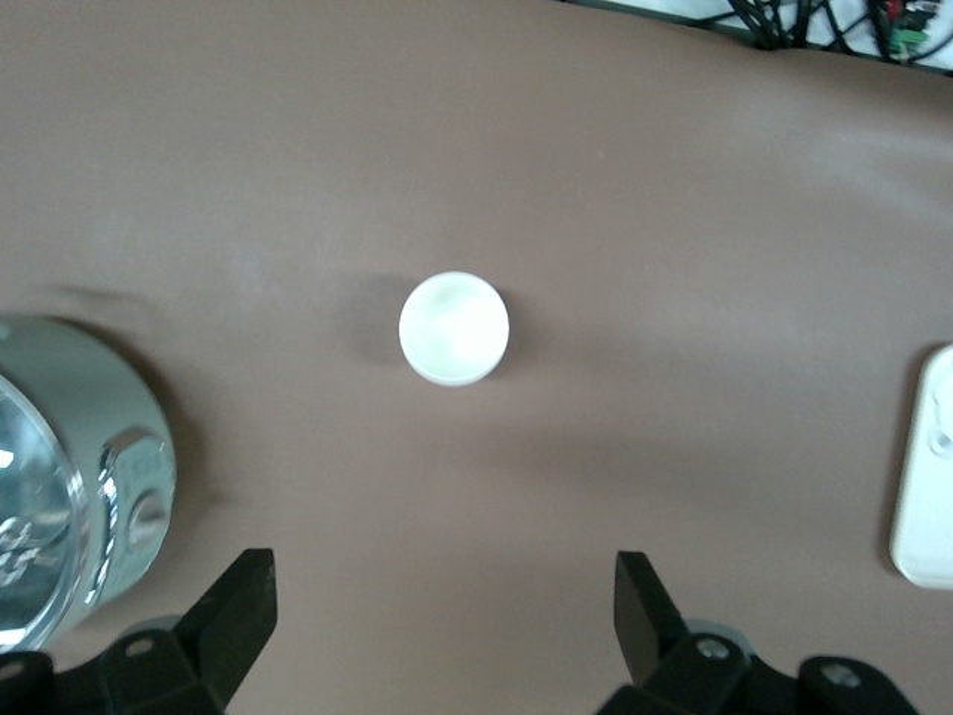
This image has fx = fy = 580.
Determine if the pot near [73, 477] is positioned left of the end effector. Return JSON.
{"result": true}
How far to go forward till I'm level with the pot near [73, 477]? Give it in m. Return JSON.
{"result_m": 0.186}
